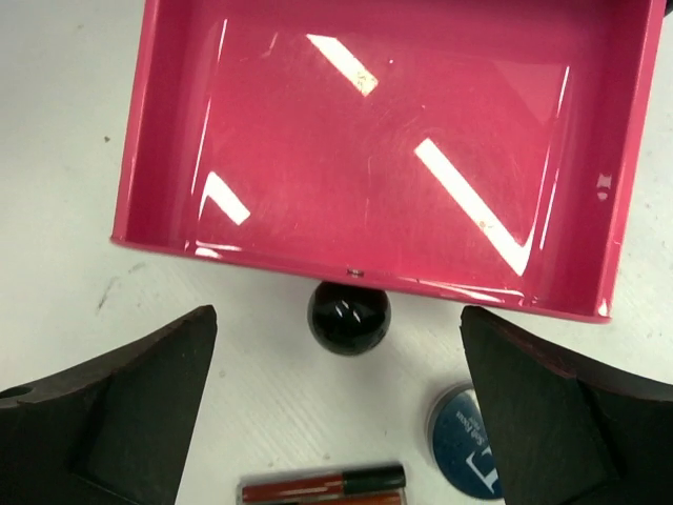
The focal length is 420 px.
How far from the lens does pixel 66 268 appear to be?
0.928ft

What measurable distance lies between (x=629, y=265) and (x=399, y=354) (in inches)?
6.67

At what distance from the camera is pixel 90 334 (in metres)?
0.275

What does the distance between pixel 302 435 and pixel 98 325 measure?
0.508ft

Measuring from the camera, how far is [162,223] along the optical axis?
16.5 centimetres

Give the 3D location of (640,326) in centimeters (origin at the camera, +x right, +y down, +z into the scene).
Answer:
(20.0, 4.8, 27.3)

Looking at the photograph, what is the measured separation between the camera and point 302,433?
0.263 metres

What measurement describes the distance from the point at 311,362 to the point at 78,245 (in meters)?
0.182

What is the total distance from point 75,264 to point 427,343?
24.7 cm

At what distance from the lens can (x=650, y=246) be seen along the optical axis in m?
0.282

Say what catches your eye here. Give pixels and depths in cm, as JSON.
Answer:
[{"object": "red stick", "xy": [323, 488], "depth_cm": 25.1}, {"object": "blue compact", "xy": [470, 453], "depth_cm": 23.6}]

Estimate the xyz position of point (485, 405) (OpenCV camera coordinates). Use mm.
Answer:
(44, 46, 125)

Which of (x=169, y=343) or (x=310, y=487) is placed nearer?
(x=169, y=343)

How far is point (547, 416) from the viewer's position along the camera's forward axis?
0.088 m

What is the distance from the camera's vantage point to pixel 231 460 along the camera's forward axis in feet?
0.855

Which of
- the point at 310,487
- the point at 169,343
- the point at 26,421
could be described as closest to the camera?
the point at 26,421

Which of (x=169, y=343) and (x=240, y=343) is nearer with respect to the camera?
(x=169, y=343)

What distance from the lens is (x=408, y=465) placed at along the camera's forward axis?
0.850 ft
